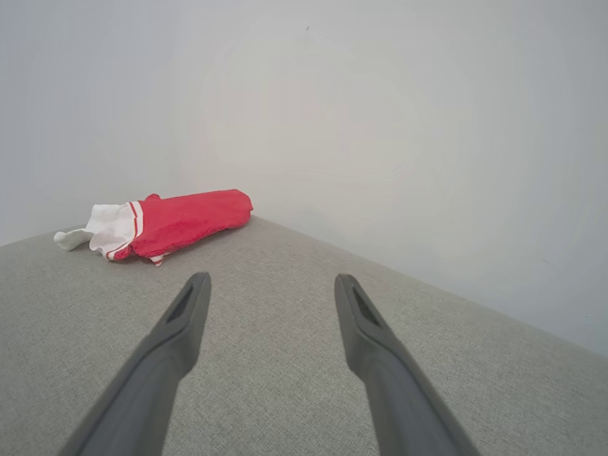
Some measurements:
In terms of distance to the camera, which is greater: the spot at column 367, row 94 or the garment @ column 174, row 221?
spot at column 367, row 94
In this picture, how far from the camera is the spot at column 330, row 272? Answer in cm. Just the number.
40.5
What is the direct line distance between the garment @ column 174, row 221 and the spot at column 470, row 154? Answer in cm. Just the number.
45.7
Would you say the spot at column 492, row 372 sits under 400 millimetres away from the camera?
Yes.
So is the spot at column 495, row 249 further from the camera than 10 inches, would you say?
Yes.
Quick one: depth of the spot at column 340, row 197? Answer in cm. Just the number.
65.9
